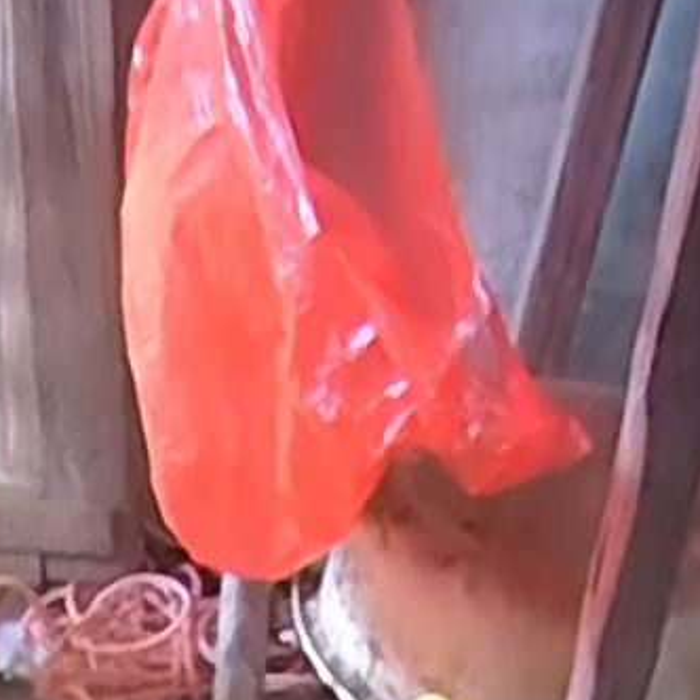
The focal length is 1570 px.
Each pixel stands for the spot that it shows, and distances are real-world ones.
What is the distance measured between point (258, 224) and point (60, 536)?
488 mm

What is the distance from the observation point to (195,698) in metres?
1.098

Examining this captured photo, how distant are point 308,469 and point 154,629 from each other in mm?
452

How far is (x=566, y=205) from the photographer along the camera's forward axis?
3.660 ft

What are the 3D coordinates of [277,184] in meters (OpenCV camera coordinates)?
(-0.033, -0.074, 0.711)

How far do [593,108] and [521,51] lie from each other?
2.86 inches

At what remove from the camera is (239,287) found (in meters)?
0.752

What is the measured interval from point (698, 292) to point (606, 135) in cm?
43.5

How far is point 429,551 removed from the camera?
0.900 m

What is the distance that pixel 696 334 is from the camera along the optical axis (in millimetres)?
674

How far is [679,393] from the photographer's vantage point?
68.6 cm

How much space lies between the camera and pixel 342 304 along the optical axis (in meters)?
0.689

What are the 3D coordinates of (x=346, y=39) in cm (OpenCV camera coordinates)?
(-0.2, -15.7, 80.3)

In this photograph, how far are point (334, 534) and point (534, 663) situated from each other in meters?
0.163

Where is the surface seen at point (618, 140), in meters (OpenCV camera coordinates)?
(0.180, -0.140, 1.077)

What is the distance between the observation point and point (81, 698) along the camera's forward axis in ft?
3.433

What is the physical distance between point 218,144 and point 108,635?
497 mm

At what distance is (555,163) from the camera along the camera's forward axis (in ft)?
3.660
